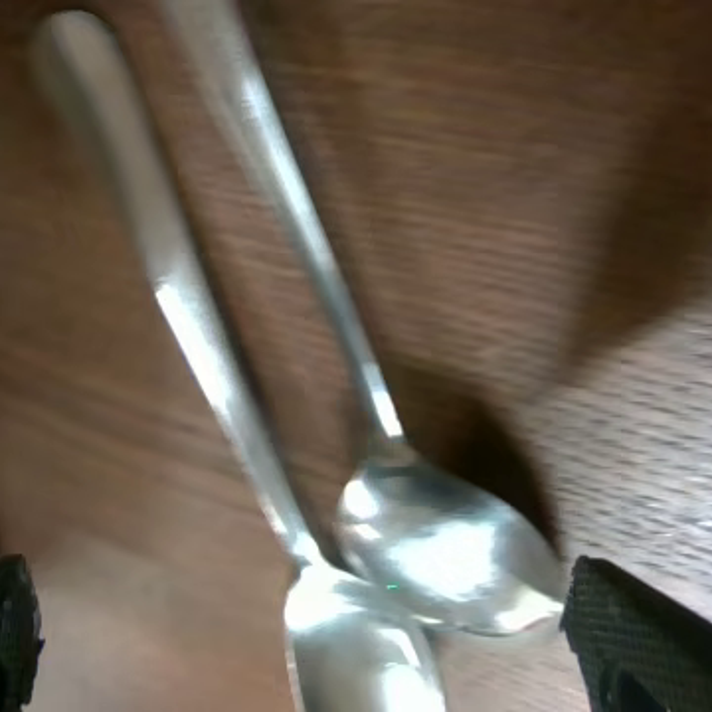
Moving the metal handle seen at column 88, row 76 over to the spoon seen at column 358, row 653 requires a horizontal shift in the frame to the right.
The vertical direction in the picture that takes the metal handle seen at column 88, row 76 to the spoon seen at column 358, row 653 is down.
